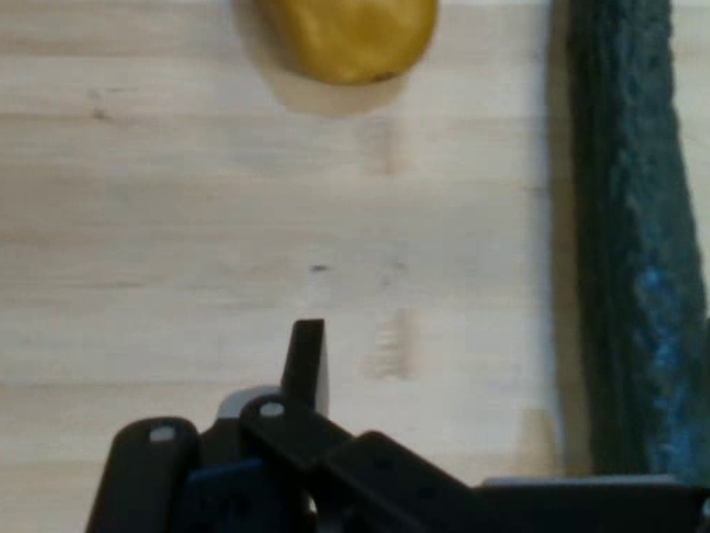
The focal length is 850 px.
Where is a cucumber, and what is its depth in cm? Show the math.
Position in the image: (641, 293)
Edges: (576, 182), (683, 169)
Span in the image = sqrt((683 - 576)^2 + (182 - 169)^2) = 108 px
Physical span ≈ 3.4 cm
Distance from the camera = focal length * physical span / span in the image = 850 * 3.4 / 108 = 26.8 cm
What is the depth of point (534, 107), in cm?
32.5
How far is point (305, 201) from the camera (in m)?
0.308
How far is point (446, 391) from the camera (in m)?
0.286
